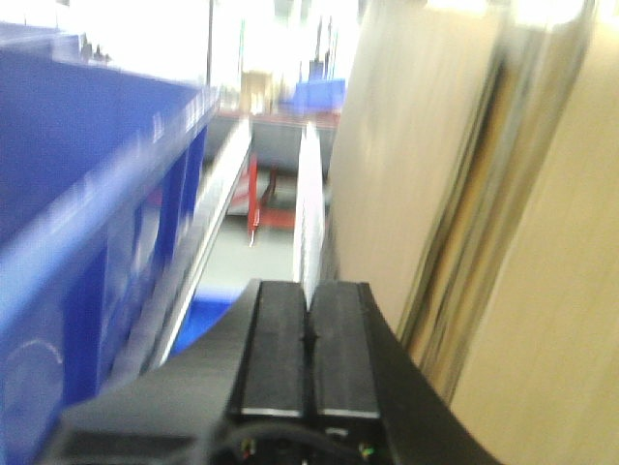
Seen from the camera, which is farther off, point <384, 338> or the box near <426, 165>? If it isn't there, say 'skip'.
The box near <426, 165>, it's more distant.
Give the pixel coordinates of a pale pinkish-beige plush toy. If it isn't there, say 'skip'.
skip
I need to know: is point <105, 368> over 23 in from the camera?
no
